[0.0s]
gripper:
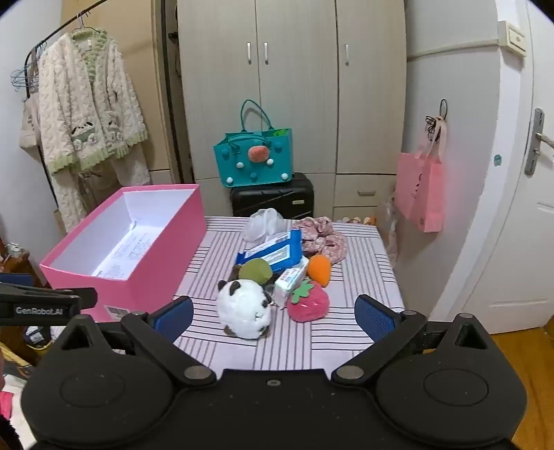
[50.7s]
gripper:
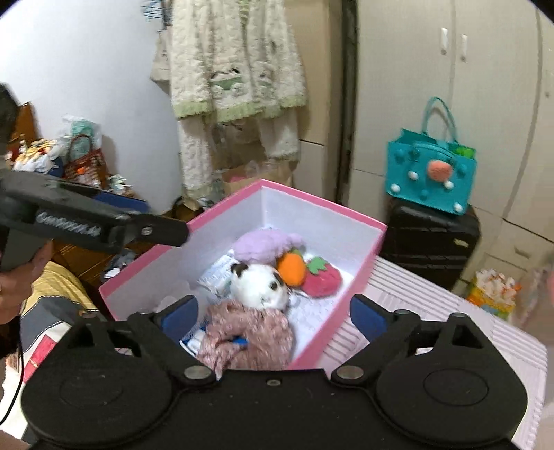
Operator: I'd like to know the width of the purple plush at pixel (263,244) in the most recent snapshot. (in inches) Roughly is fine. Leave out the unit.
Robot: 3
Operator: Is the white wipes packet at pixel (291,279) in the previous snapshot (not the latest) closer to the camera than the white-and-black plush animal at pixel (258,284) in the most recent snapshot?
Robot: no
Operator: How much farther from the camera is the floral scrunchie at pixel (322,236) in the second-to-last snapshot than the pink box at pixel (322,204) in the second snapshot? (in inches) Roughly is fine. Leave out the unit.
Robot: 4
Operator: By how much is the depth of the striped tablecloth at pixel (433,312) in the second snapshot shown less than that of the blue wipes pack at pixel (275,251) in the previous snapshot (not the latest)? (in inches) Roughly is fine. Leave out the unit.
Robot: 4
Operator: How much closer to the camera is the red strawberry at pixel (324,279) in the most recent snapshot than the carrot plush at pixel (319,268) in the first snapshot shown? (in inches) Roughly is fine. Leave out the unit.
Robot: 3
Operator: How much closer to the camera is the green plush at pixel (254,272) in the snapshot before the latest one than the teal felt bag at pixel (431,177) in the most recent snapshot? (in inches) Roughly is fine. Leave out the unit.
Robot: 12
